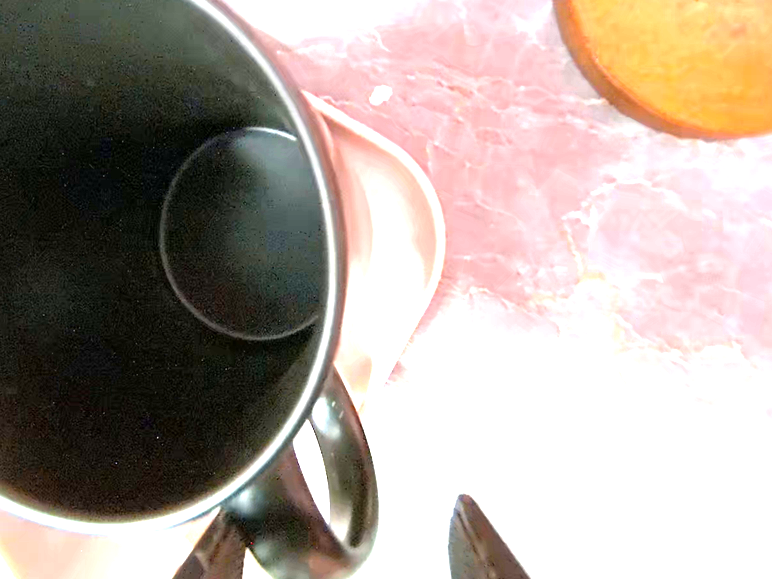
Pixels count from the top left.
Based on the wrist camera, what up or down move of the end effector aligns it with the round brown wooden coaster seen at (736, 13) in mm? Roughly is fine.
Up 96 millimetres.
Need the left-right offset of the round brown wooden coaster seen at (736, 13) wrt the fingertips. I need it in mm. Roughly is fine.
Right 114 millimetres.
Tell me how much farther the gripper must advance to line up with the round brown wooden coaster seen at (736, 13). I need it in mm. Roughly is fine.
85 millimetres.
